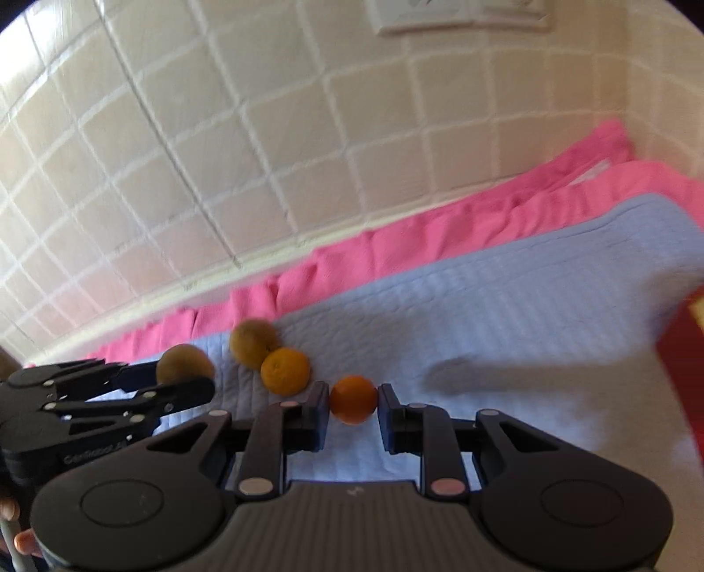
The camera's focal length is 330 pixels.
Prompt: Tell me: the blue mat near (528, 334) or point (415, 199), which is nearer the camera?
Response: the blue mat near (528, 334)

Prompt: What's the distance to point (515, 304) from the camera position? No need to be exact. Spell it out.
Response: twenty-five centimetres

Prompt: I'm checking: point (262, 295) further than 21 centimetres from the camera? Answer yes or no.
Response: yes

Prompt: Find the distance between point (415, 199) and the blue mat near (528, 334). No need to be exact. Spell it out.
Response: eighteen centimetres

Prompt: Which one is more in the foreground, point (134, 148) or point (197, 203)?
Response: point (134, 148)

Prompt: I need to know if point (503, 337) is closer than 20 centimetres to the camera. Answer yes or no.
Response: no

